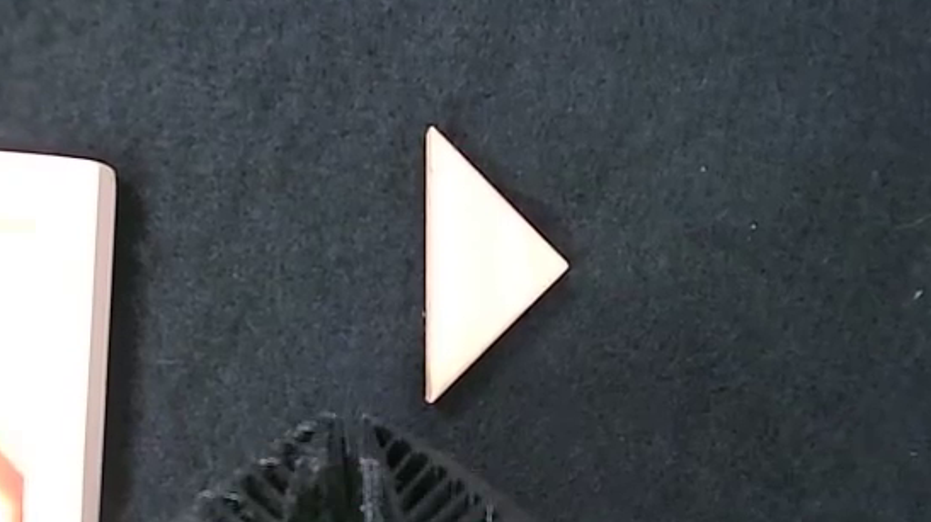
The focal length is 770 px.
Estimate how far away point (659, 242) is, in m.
0.15
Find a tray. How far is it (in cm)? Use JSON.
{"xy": [26, 247], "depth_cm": 14.3}
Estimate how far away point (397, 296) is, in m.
0.14
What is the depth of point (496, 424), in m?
0.15
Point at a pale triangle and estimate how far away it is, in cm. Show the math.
Pixel: (475, 264)
Edge pixels: (424, 264), (567, 264)
Span in the image = 567 - 424 = 143 px
Actual span ≈ 2.5 cm
Depth = focal length * actual span / span in the image = 770 * 2.5 / 143 = 13.5 cm
